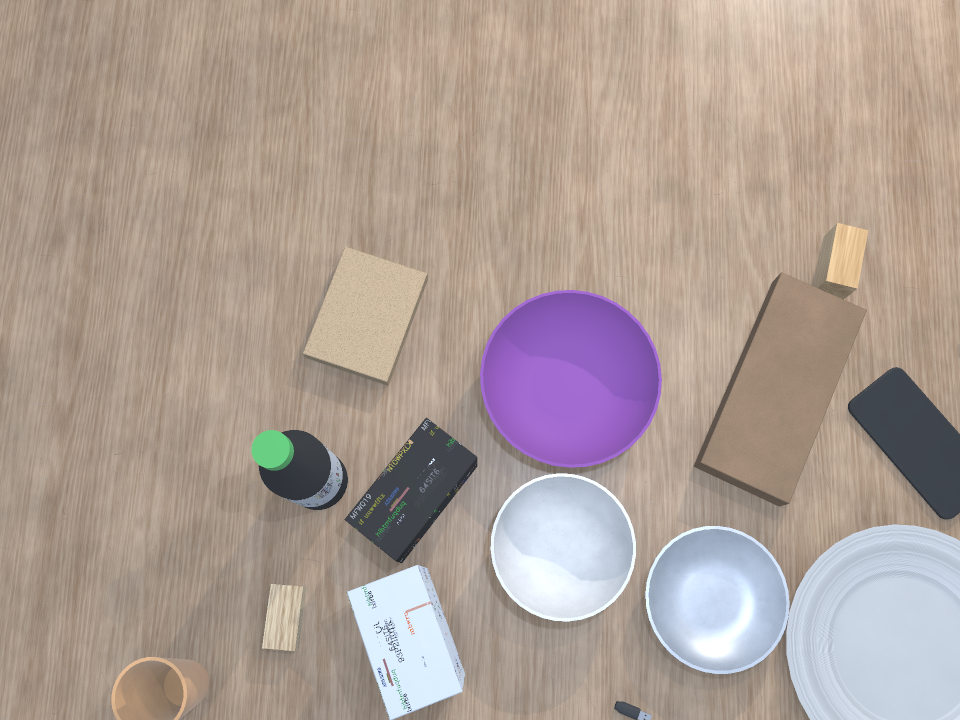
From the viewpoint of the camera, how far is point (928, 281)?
102.6 cm

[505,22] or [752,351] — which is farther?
[505,22]

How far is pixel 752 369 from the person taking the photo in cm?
96.8

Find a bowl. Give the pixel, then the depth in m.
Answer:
(717, 599), 0.946 m

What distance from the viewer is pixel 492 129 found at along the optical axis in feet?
3.50

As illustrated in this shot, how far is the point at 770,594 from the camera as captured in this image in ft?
3.07

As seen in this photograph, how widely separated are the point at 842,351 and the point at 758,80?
0.33 m

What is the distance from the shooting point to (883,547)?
0.95m

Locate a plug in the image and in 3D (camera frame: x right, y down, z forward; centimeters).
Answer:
[631,711], at (14.5, 33.5, 91.6)

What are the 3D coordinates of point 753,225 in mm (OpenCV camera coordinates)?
(296, -146, 1040)

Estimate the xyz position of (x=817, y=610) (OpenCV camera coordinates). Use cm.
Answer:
(32.9, 24.4, 93.6)

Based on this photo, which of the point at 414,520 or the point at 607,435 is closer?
the point at 414,520

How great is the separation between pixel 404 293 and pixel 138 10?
465mm

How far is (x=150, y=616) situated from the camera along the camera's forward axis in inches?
37.21

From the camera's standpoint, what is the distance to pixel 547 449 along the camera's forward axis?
3.160 ft

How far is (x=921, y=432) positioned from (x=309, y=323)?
2.105 feet

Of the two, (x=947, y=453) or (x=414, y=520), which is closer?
(x=414, y=520)

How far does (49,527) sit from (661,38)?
84.2 cm

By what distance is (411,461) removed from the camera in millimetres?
907
